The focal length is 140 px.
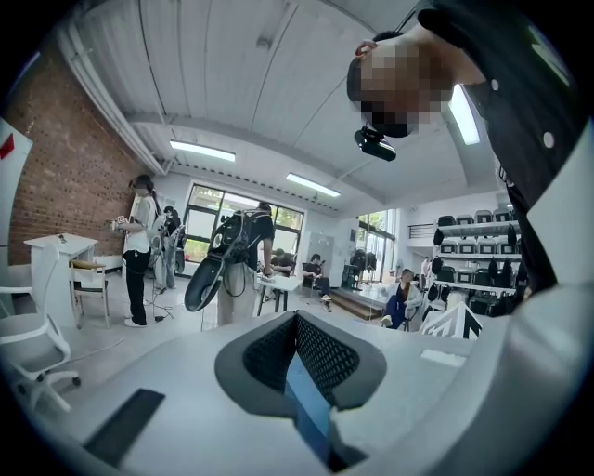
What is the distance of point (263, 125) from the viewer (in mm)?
1861

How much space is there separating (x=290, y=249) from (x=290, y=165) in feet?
9.480

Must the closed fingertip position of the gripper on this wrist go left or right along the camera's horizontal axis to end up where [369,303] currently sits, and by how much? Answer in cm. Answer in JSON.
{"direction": "right", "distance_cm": 193.2}

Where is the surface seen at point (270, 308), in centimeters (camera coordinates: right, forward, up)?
(-57.1, 280.9, -152.5)

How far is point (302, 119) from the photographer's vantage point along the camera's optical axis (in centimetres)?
167.7

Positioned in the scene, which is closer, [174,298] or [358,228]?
[174,298]

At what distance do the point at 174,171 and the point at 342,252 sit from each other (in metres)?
6.400

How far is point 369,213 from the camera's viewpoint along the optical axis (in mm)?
4033

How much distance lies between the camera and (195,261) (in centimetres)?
368.1

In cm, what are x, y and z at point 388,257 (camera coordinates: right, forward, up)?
(449.9, 612.6, -94.7)

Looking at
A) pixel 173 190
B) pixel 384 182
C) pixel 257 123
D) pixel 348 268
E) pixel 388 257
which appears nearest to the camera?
pixel 257 123

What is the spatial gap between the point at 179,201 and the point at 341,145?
4.365 m

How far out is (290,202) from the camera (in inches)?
179.19

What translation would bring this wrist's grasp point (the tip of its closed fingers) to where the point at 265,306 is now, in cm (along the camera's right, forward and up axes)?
(-68.7, 273.0, -144.8)

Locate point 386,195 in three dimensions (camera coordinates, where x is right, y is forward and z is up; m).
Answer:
(2.403, 3.289, 1.131)

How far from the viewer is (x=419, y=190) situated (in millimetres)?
2598

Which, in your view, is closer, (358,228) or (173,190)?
(173,190)

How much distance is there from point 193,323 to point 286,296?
1484 millimetres

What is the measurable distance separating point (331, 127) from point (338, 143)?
0.347m

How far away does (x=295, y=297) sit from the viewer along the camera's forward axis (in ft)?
11.874

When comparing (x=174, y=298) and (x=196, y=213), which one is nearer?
(x=174, y=298)

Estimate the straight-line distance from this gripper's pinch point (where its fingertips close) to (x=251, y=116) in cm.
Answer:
256.2

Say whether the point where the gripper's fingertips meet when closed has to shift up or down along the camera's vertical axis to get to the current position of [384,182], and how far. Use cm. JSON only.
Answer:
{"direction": "up", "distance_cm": 131.2}

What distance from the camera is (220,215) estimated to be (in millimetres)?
3943

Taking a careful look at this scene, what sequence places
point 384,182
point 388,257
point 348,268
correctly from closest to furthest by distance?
1. point 384,182
2. point 348,268
3. point 388,257

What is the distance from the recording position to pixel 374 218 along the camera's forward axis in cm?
585.4

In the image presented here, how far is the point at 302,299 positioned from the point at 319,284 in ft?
2.374
